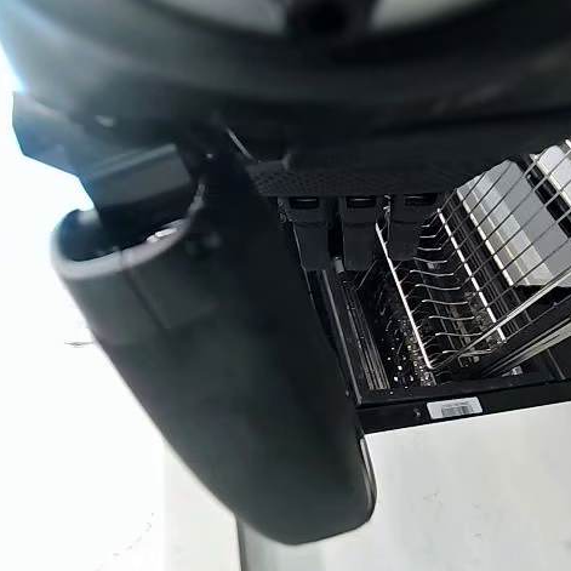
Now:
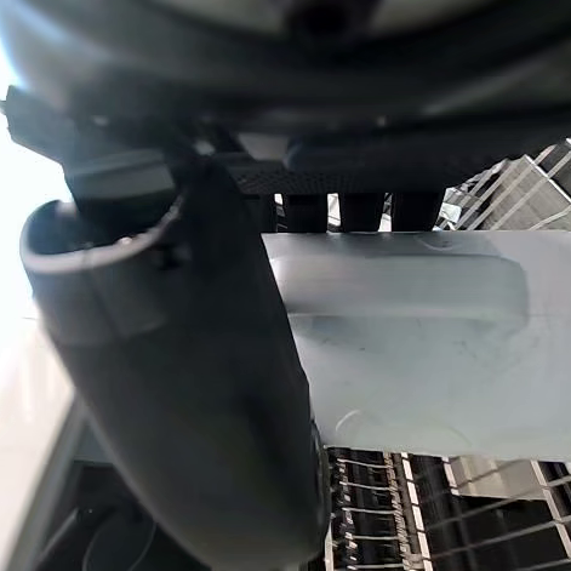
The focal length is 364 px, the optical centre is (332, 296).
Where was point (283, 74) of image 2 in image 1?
on the gripper
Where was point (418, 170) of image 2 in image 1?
on the gripper
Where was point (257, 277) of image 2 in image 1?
on the gripper
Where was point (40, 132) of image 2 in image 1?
on the gripper
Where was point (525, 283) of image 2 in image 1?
out of view
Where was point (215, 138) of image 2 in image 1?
on the gripper
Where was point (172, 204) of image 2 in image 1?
on the gripper
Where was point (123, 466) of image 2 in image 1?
on the gripper
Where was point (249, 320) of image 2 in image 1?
on the gripper
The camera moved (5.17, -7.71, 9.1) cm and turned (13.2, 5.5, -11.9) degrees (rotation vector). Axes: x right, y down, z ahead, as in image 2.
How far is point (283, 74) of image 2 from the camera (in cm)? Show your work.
In image 1: it moves with the camera, so can't triangulate
Estimated depth ≈ 4.1 cm
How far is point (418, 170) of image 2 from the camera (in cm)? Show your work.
In image 1: it moves with the camera, so can't triangulate
Estimated depth ≈ 7.0 cm
